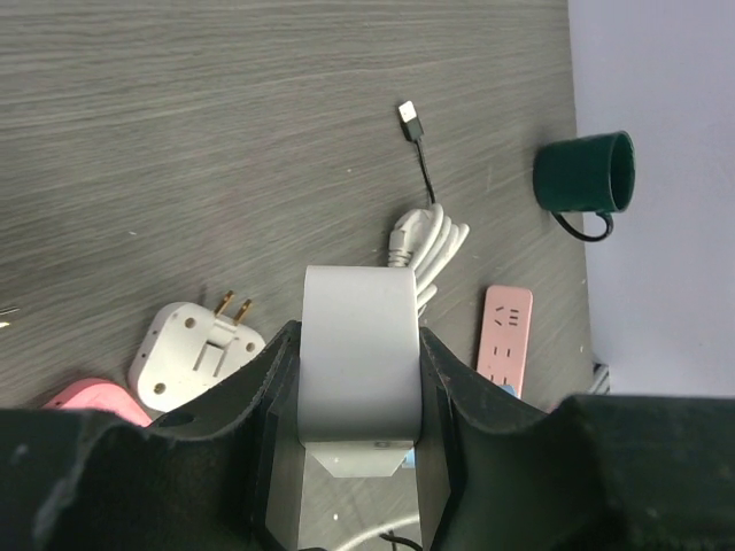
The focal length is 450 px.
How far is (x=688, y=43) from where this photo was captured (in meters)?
0.522

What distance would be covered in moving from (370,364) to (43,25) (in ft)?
0.697

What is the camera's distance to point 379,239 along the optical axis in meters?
0.354

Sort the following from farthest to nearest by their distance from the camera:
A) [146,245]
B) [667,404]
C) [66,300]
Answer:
1. [146,245]
2. [66,300]
3. [667,404]

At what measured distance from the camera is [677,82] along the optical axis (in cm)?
54.3

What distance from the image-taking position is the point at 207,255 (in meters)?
0.257

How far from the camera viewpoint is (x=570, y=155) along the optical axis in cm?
49.6

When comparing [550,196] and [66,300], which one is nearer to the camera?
[66,300]

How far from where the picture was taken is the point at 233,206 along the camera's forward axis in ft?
0.873

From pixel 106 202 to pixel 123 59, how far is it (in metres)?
0.071

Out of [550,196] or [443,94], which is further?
[550,196]

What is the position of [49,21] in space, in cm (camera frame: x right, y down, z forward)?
(-14.1, -11.4, 19.8)

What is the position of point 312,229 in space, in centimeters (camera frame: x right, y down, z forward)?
(-3.8, -3.3, 30.8)

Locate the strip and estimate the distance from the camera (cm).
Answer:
[357,380], 11.3 cm

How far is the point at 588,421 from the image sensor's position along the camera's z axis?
0.118 feet

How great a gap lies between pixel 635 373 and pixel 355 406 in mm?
782

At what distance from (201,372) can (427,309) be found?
216 mm

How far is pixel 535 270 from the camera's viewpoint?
0.547 meters
